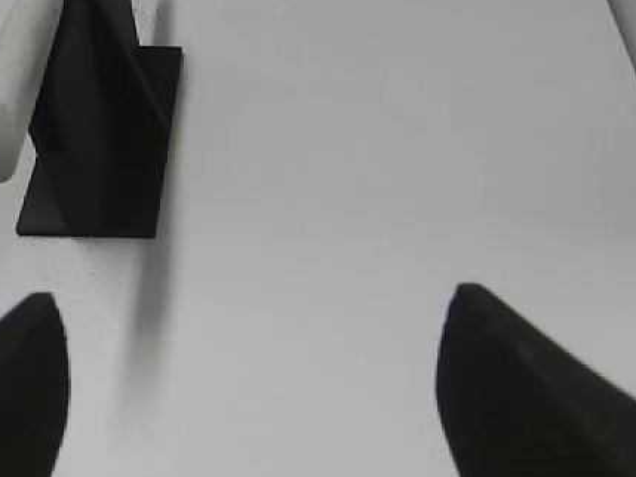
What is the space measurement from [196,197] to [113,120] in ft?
0.21

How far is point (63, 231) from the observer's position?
15.75 inches

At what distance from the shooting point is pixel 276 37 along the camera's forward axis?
500 millimetres

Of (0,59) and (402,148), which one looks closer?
(0,59)

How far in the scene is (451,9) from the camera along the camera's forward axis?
1.714 ft

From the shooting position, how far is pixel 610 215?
430 mm

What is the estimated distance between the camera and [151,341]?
37.1cm

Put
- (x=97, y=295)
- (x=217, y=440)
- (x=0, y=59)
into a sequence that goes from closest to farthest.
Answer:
(x=0, y=59)
(x=217, y=440)
(x=97, y=295)

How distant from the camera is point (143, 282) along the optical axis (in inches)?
15.32

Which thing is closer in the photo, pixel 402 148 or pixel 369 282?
pixel 369 282

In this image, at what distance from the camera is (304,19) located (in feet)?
1.67

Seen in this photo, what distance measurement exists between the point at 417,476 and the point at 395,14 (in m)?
0.32

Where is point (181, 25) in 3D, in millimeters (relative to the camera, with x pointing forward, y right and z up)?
(502, -96, 151)

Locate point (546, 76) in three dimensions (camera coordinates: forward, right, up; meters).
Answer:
(0.489, 0.150, 0.108)

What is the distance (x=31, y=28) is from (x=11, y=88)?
43 mm

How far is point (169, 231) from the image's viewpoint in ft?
1.34

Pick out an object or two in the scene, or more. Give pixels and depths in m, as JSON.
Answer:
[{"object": "handle", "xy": [17, 61], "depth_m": 0.274}]

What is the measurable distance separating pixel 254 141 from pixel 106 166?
0.09 m
